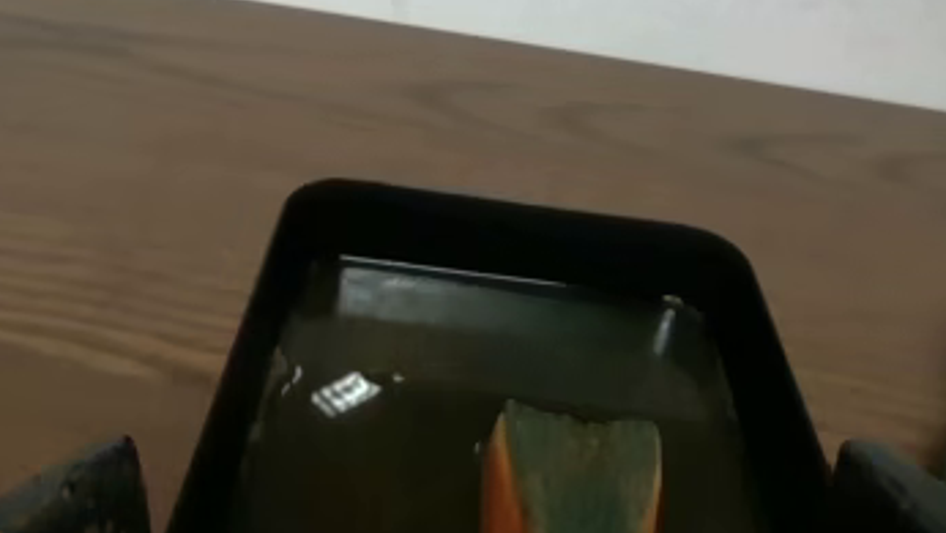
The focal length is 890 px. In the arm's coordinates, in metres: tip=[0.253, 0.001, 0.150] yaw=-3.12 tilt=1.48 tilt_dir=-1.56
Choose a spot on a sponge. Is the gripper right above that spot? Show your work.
Sponge: at (575, 515)
Going straight down, the gripper lands: below the image
Gap right in the image ≈ 0.048 m
Gap up in the image ≈ 0.102 m
Image right, in the arm's axes = (cos(yaw), sin(yaw)) = (cos(-3.12), sin(-3.12)) = (-1.000, -0.022)
Image up, in the arm's axes = (-sin(yaw), cos(yaw)) = (0.022, -1.000)
Move = gap right * image right + gap up * image up = 0.048 * (-1.000, -0.022) + 0.102 * (0.022, -1.000) = (-0.046, -0.103) m
New position = tip + move = (0.253, 0.001) + (-0.046, -0.103) = (0.207, -0.102) m
Length of the move = sqrt((-0.046)^2 + (-0.103)^2) = 0.113 m
Lined up (within 0.02 m)? 0.113 >= 0.02, so no
